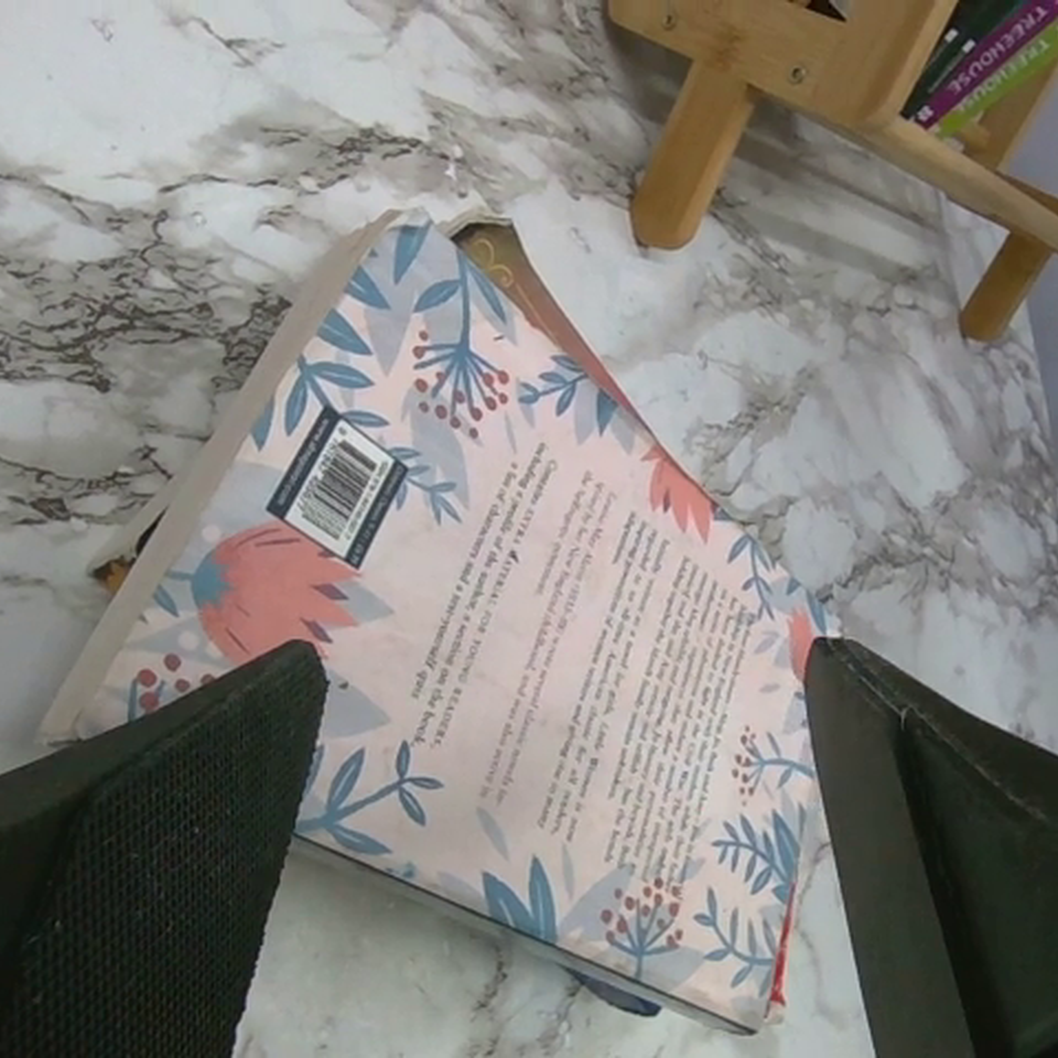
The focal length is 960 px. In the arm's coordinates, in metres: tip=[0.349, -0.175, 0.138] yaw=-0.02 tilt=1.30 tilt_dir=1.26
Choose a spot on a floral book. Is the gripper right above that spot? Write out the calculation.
Floral book: pixel (433, 516)
Where the gripper would land: (202, 724)
Gap right in the image ~ 0.016 m
Gap up in the image ~ 0.041 m
Image right, in the arm's axes = (cos(yaw), sin(yaw)) = (cos(-0.02), sin(-0.02)) = (1.000, -0.020)
Image up, in the arm's axes = (-sin(yaw), cos(yaw)) = (0.020, 1.000)
Move = gap right * image right + gap up * image up = 0.016 * (1.000, -0.020) + 0.041 * (0.020, 1.000) = (0.017, 0.041) m
Target = tip + move = (0.349, -0.175) + (0.017, 0.041) = (0.366, -0.134) m
Length of the move = sqrt(0.017**2 + 0.041**2) = 0.044 m
Lined up (within 0.02 m)? 0.044 >= 0.02, so no
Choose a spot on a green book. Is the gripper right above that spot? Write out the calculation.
Green book: pixel (992, 89)
Where the gripper would land: (202, 724)
Gap right in the image ~ 0.282 m
Gap up in the image ~ 0.304 m
Image right, in the arm's axes = (cos(yaw), sin(yaw)) = (cos(-0.02), sin(-0.02)) = (1.000, -0.020)
Image up, in the arm's axes = (-sin(yaw), cos(yaw)) = (0.020, 1.000)
Move = gap right * image right + gap up * image up = 0.282 * (1.000, -0.020) + 0.304 * (0.020, 1.000) = (0.288, 0.298) m
Target = tip + move = (0.349, -0.175) + (0.288, 0.298) = (0.637, 0.123) m
Length of the move = sqrt(0.288**2 + 0.298**2) = 0.414 m
Lined up (within 0.02 m)? 0.414 >= 0.02, so no
